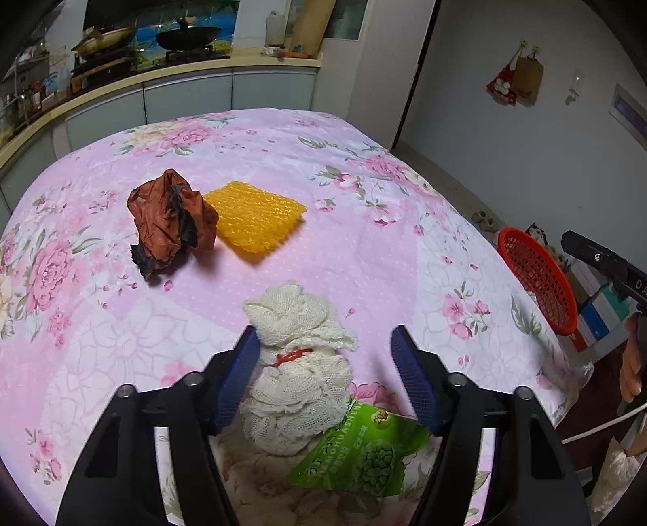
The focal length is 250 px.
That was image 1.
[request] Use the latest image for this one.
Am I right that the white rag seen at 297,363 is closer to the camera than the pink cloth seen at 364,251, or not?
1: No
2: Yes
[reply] 2
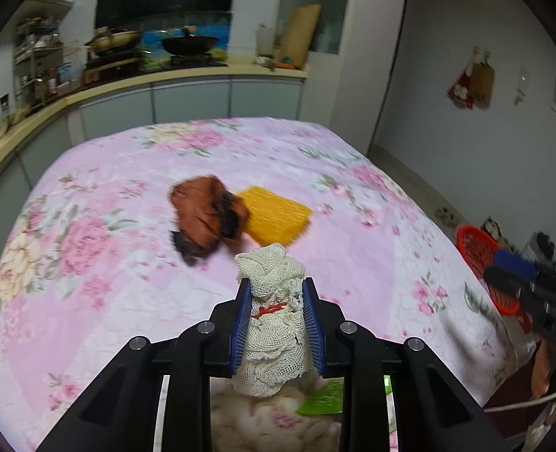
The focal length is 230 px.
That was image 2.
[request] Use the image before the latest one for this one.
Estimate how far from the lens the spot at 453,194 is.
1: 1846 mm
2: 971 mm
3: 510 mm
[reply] 1
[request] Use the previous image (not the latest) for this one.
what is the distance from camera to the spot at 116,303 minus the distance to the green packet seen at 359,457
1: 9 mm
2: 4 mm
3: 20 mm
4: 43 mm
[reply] 4
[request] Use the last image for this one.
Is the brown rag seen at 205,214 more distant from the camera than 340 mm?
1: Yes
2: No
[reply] 2
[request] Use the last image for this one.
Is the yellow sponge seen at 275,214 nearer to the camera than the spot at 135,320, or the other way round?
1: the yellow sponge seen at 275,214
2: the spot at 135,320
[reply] 2
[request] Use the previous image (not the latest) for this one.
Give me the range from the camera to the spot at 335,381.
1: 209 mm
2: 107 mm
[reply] 2
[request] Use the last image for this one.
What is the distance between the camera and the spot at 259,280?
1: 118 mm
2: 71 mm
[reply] 1
